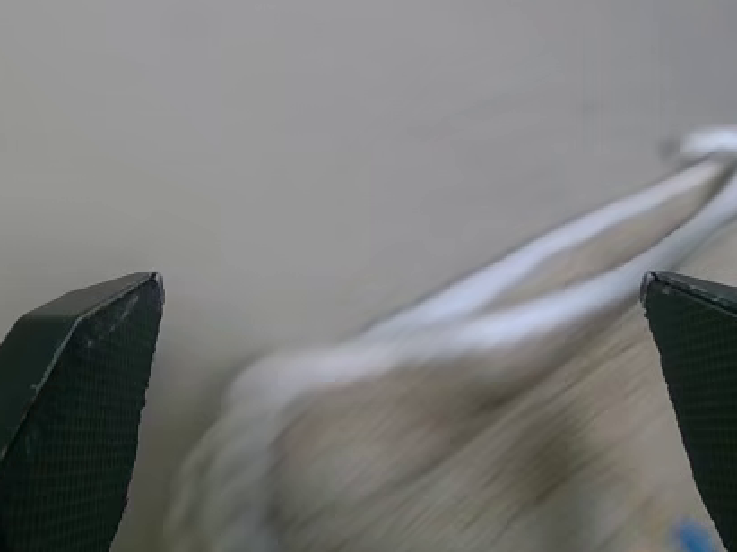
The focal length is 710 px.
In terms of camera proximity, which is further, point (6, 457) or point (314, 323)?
point (314, 323)

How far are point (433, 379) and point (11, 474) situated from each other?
0.097 meters

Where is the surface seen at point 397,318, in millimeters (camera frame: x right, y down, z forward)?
(6, 9, 162)

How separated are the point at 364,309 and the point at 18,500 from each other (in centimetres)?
10.7

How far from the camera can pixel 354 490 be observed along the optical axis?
12.0 cm

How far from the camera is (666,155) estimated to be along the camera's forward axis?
0.249m

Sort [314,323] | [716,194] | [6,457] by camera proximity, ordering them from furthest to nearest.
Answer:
[716,194] → [314,323] → [6,457]

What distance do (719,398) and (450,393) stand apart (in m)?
0.063

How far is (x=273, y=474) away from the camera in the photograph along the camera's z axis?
11.8 cm

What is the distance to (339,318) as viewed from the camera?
157mm

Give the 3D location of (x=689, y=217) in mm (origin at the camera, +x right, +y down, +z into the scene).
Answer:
(98, -18, 220)

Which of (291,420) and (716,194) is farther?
(716,194)

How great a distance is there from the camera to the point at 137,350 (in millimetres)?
93

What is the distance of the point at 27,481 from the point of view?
0.062m

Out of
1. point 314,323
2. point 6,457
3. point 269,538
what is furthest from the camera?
point 314,323

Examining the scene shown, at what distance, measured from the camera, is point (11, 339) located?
0.235 ft

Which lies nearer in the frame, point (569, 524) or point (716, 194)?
point (569, 524)

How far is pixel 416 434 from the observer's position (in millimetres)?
133

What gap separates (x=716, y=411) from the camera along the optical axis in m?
0.088

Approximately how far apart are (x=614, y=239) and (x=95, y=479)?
16.4 cm

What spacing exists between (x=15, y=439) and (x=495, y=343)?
0.115 m

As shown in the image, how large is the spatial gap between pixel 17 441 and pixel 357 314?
0.339ft

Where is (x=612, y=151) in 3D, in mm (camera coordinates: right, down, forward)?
(84, -43, 246)
